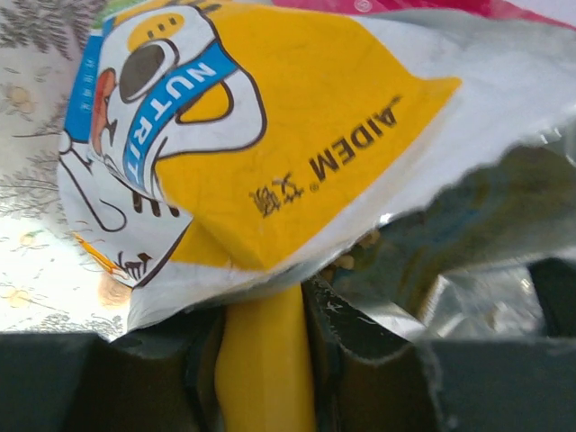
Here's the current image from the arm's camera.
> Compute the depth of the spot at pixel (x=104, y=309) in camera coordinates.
12.3 inches
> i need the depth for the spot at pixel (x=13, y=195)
9.4 inches
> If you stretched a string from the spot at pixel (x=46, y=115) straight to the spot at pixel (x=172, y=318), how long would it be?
8.8 inches
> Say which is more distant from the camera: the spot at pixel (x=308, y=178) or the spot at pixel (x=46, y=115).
The spot at pixel (x=46, y=115)
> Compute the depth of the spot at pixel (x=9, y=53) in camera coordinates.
8.7 inches
